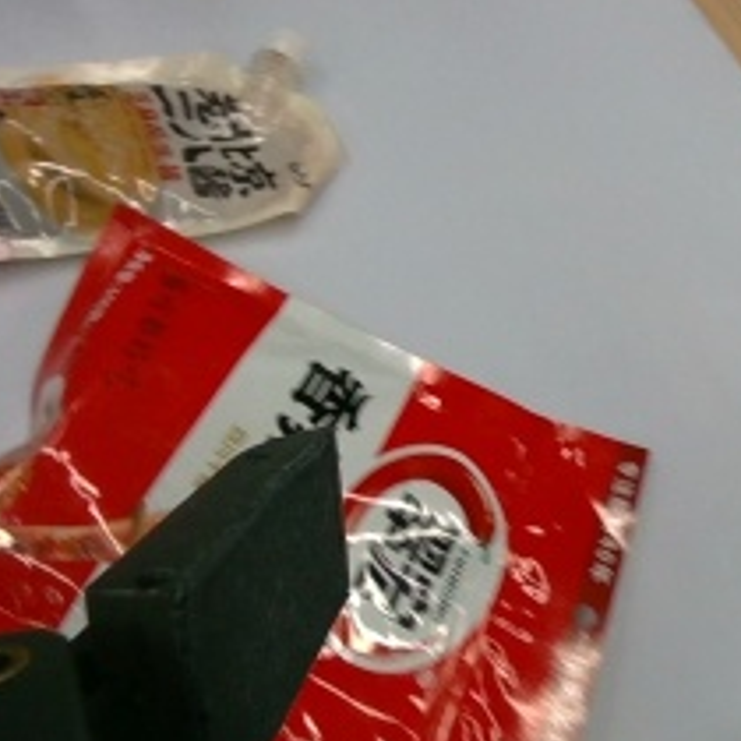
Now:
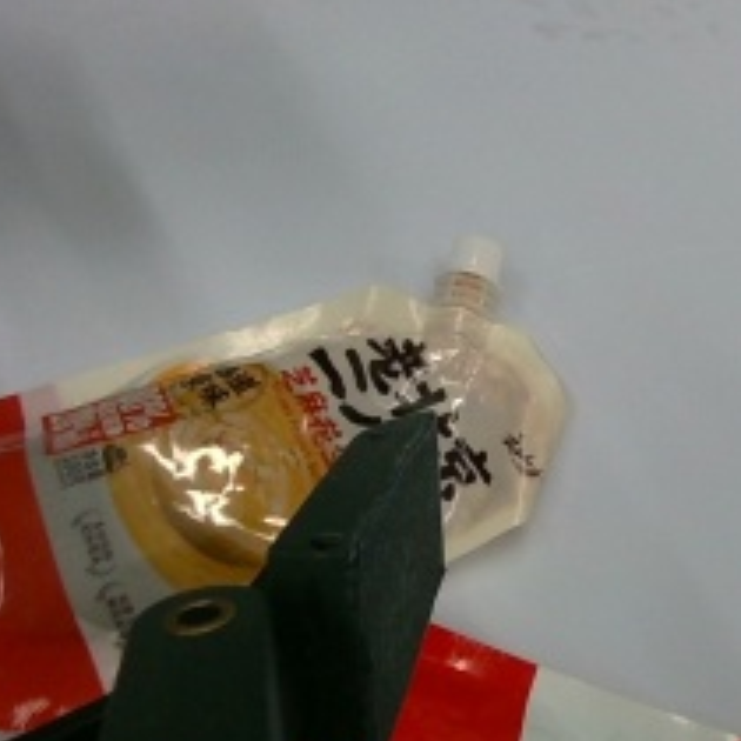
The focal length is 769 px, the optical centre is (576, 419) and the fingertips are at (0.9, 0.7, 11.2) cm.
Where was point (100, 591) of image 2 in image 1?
out of view
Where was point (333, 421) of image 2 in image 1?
[162, 128]
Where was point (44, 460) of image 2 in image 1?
out of view
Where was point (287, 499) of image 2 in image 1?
[123, 167]
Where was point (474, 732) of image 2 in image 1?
[234, 318]
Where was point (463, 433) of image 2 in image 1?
[261, 159]
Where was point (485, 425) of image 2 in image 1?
[277, 155]
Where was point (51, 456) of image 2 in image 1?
out of view
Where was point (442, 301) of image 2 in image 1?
[256, 70]
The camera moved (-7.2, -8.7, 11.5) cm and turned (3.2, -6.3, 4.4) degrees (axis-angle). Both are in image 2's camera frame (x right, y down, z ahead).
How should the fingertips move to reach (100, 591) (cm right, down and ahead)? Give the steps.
Same point in image 1: out of view, so can't triangulate
Depth by eye ≈ 17.3 cm
Right of the camera = (x − centre x) × depth ÷ focal length = (100 − 576) × 17.3 ÷ 769 = -10.7 cm
Down from the camera = (y − centre y) × depth ÷ focal length = (591 − 419) × 17.3 ÷ 769 = 3.9 cm
Offset = (right, down, depth) − fingertips = (-10.7, 3.9, 17.3) − (0.9, 0.7, 11.2) = (-11.6, 3.2, 6.1) cm
Would closing now pinch that exact spot? no
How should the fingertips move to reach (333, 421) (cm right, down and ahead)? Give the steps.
Same point in image 1: (162, 128)
Lens distortion: small
With the camera's turn undone = (162, 128) rotated by (-3.2, 6.3, -4.4) degrees = (254, 217)
Parallax in y = 217 − 421 = -204 px
Pixels from centre = 217 − 419 = -202 px
Depth = (focal length × move down − pixels from centre × move ahead) ÷ parallax = (769 × (-8.7) − (-202) × 11.5) ÷ (-204) = (-6690.3 − (-2323)) ÷ (-204) = -4367.3 ÷ (-204) = 21.4 cm
Right of the camera = (x − centre x) × depth ÷ focal length = (333 − 576) × 21.4 ÷ 769 = -6.8 cm
Down from the camera = (y − centre y) × depth ÷ focal length = (421 − 419) × 21.4 ÷ 769 = 0.1 cm
Offset = (right, down, depth) − fingertips = (-6.8, 0.1, 21.4) − (0.9, 0.7, 11.2) = (-7.7, -0.6, 10.2) cm
Would closing now pinch that exact spot? no
